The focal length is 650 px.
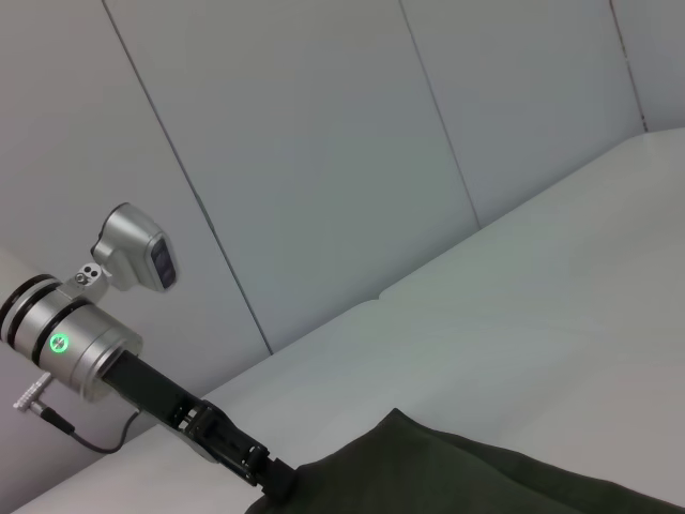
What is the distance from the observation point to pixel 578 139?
1.09 meters

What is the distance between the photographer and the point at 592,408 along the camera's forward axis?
0.46 metres

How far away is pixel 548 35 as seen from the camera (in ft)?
3.44

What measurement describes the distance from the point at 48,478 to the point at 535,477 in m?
0.59

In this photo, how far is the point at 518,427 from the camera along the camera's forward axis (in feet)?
1.56

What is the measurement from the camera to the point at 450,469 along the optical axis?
1.497 feet

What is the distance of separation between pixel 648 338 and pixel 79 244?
1.998ft

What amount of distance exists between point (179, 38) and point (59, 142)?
19.2cm

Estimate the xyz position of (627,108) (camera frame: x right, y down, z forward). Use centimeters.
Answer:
(48.1, -26.0, 113.0)

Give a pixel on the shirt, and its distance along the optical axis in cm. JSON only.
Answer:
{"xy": [450, 471], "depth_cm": 45.5}

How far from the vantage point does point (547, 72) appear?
105.3cm

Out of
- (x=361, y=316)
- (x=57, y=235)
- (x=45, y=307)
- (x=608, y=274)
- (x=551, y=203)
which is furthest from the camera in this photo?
(x=551, y=203)

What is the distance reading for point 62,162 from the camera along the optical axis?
0.75 m

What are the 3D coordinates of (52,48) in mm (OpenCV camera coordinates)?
(-334, -238, 738)

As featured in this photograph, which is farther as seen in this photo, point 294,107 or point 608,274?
point 294,107

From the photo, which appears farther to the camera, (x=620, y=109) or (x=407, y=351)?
(x=620, y=109)

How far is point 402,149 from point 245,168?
0.24m

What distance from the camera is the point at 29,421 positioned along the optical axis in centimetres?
75.2
